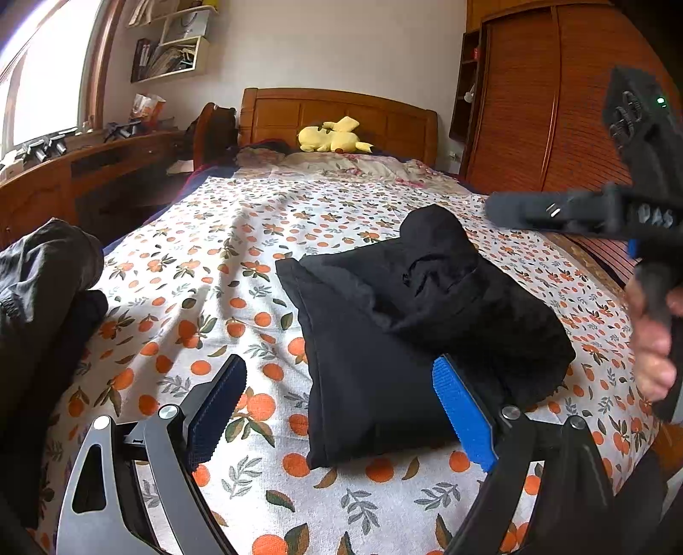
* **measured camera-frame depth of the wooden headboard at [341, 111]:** 1.596 m.
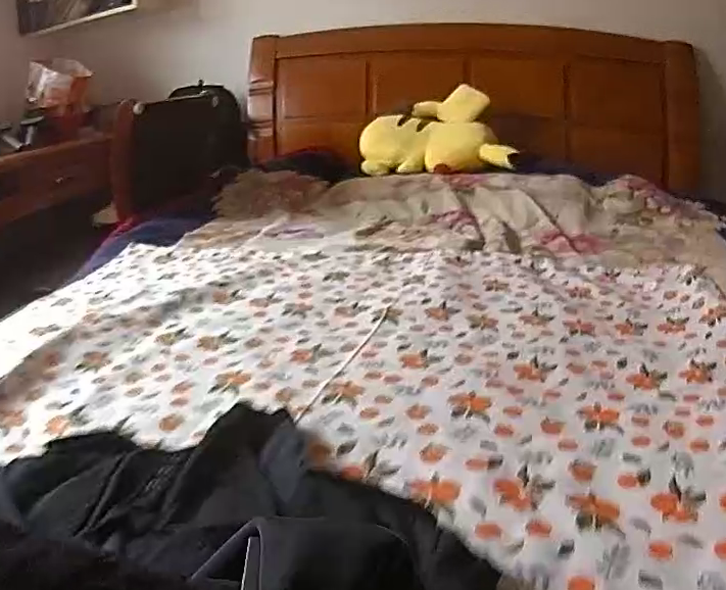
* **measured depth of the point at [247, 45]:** 2.186 m.
